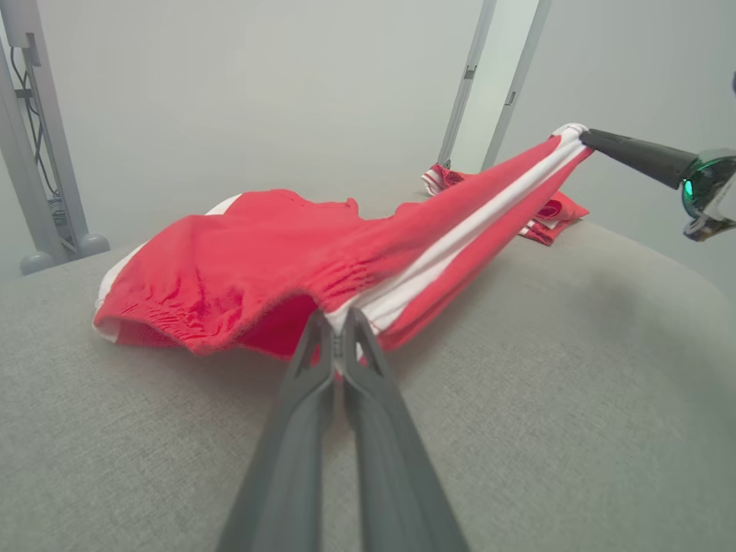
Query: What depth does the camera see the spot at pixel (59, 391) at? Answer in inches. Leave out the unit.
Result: 6.9
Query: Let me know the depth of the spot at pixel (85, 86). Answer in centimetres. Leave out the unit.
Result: 44.3
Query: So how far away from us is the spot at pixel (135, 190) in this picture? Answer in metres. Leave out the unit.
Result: 0.547
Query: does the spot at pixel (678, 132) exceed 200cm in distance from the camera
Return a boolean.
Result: False
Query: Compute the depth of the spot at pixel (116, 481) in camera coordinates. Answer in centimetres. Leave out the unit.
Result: 14.6
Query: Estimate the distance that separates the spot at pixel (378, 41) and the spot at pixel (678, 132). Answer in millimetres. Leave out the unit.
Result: 677
